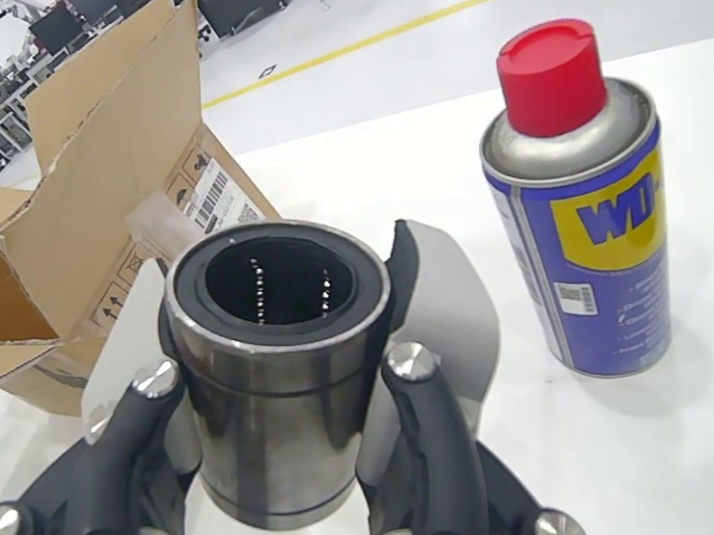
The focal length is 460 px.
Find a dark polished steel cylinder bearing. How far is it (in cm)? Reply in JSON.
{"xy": [276, 312], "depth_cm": 12.5}
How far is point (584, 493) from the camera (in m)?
0.228
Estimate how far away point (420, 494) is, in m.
0.068
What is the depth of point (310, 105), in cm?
244.7
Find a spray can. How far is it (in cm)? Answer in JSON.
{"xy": [572, 153], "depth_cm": 16.2}
